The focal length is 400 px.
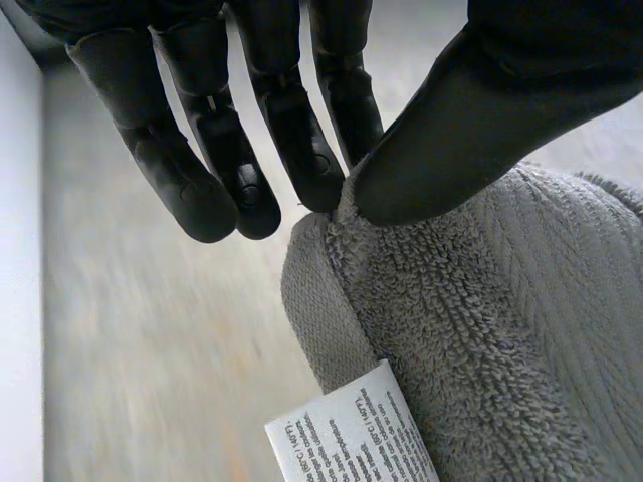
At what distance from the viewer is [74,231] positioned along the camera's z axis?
727 mm

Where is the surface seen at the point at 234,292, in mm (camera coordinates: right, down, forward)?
(-142, 79, 640)

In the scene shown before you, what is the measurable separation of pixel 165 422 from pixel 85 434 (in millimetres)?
107

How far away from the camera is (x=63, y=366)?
1.907 feet

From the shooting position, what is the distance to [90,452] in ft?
1.683

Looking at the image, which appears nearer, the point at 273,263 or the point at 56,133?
the point at 273,263

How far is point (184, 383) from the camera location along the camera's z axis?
56.1cm

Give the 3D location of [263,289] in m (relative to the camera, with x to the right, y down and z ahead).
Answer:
(-0.095, 0.074, 0.641)

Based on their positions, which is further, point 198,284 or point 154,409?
point 198,284

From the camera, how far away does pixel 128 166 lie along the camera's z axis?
0.816m

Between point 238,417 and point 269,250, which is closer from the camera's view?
point 238,417

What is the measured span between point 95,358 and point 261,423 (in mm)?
274

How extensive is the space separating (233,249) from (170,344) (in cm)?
18.6

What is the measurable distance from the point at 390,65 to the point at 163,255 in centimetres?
75.1

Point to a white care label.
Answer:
(352,442)

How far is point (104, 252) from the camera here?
70.2 centimetres

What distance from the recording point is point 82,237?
28.23 inches

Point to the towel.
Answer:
[501,330]

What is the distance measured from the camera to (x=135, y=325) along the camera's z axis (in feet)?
2.022
